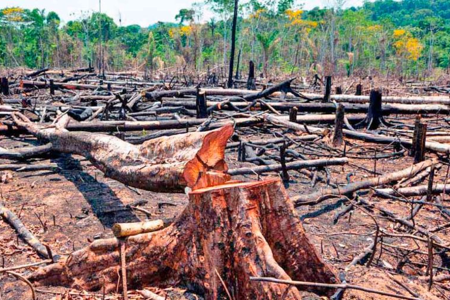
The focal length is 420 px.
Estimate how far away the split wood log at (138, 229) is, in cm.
306.1
